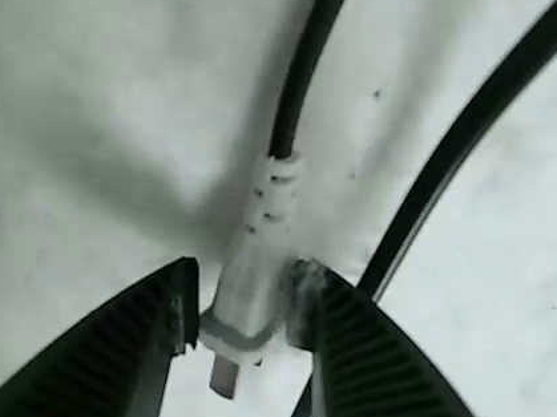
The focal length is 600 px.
- Distance (point (200, 130), point (109, 246)) (centimeters): 4
- Distance (point (76, 356), point (9, 311)) (centimeters): 6
- Distance (point (158, 349), point (88, 174)) (centimeters): 4
